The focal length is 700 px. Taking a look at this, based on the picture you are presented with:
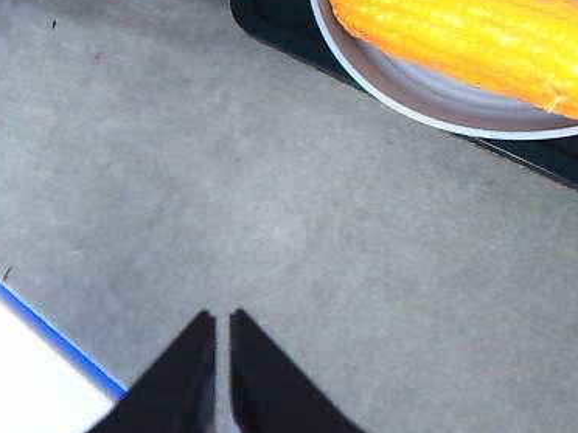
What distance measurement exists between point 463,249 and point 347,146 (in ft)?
0.237

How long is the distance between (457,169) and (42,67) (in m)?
0.258

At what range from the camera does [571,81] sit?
26.6cm

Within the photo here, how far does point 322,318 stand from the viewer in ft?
1.095

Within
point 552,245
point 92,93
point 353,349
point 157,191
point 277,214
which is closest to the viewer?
point 552,245

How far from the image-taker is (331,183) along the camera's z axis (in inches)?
13.50

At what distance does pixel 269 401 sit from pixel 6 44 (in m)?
0.411

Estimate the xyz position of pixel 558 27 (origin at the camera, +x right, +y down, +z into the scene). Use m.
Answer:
(0.100, -0.071, 0.270)

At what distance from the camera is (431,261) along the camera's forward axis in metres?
0.322

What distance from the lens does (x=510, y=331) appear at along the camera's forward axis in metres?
0.306

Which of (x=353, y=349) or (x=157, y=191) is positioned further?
(x=157, y=191)

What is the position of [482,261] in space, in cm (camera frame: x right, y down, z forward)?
(8.2, 1.9, 31.4)

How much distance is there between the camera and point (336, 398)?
0.327 meters

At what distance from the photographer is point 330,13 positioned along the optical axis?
1.091ft

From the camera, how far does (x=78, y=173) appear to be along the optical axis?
1.301 ft

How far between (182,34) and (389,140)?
0.445 ft

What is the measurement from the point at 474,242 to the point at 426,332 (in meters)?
0.044

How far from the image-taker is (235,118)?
0.366 meters

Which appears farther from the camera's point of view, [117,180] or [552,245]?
[117,180]

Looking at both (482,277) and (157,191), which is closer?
(482,277)

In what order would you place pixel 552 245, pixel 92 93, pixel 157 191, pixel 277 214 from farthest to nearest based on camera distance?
pixel 92 93 > pixel 157 191 > pixel 277 214 > pixel 552 245

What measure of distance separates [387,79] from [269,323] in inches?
5.05

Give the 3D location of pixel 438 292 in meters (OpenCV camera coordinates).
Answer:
(0.065, 0.033, 0.318)
